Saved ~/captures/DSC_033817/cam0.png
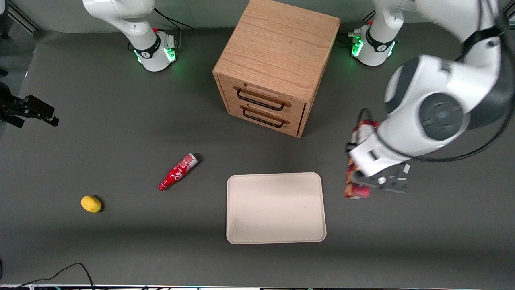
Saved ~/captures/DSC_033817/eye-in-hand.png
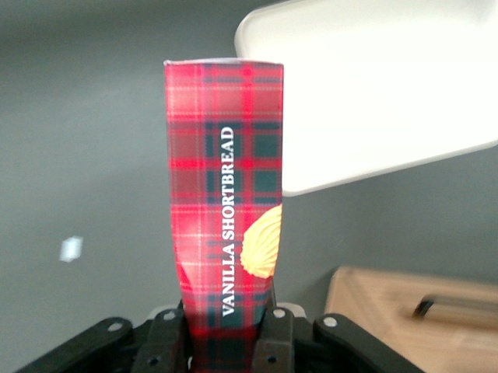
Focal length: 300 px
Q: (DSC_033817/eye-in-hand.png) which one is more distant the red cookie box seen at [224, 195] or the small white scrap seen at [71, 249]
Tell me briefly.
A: That's the small white scrap.
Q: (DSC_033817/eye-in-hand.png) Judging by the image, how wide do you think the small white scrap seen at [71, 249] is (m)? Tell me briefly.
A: 0.034 m or so.
